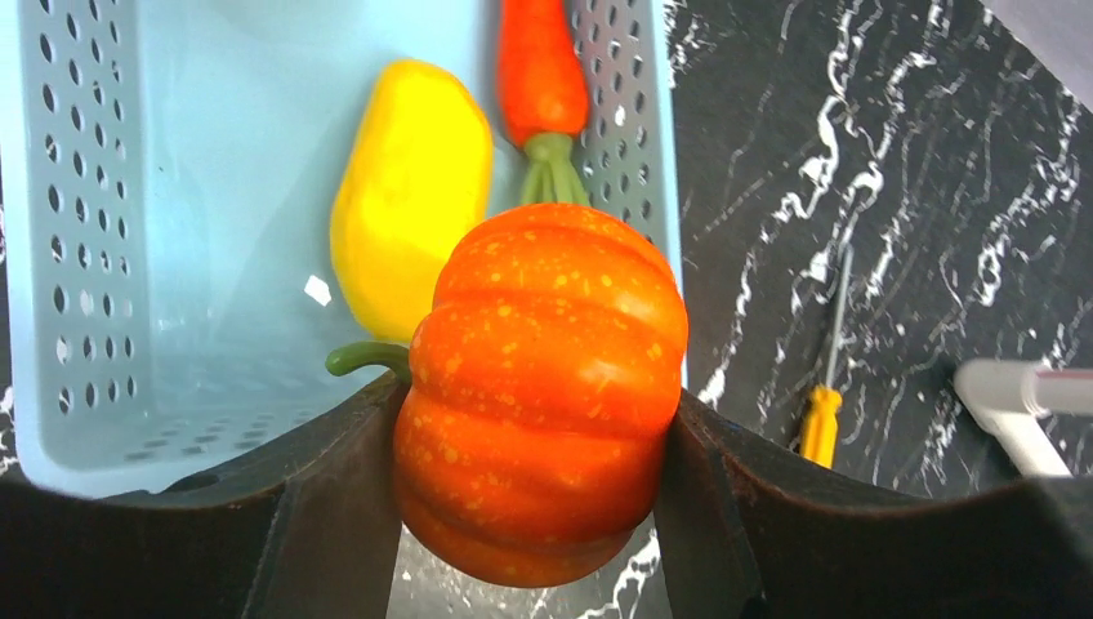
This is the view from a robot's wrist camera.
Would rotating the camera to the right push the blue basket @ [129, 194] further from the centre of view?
yes
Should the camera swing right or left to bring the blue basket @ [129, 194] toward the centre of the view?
left
